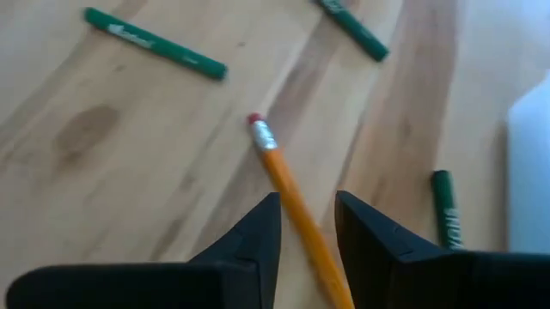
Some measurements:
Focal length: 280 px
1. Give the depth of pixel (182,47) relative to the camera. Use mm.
Approximately 140 millimeters.
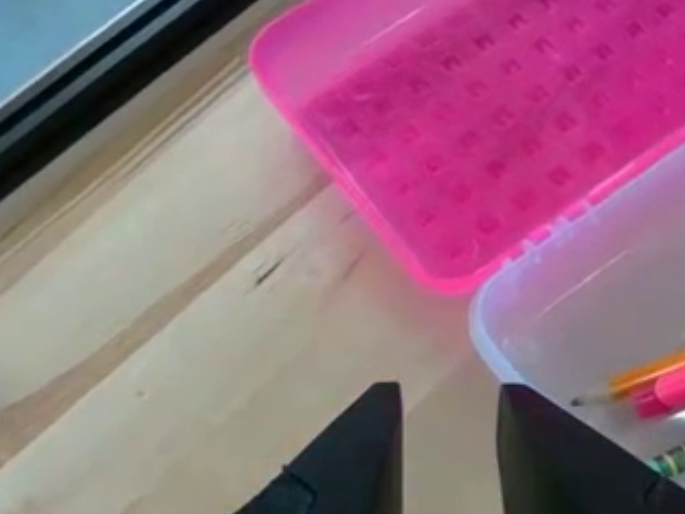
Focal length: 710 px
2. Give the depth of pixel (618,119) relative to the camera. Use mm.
Approximately 273 millimeters.
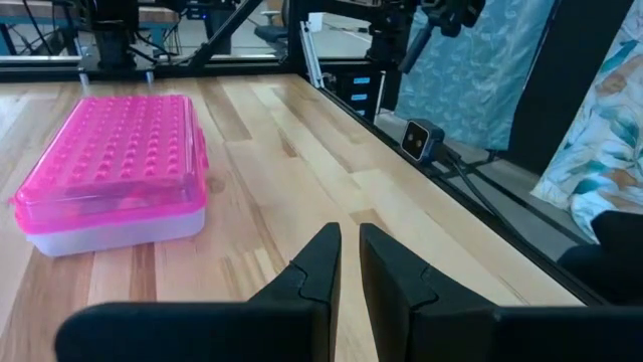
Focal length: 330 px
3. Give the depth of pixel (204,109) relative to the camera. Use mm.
Approximately 528 millimeters.
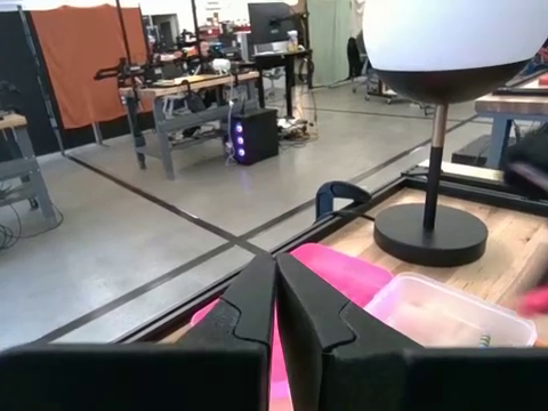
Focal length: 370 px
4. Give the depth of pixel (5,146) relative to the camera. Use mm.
Approximately 2664 millimeters.
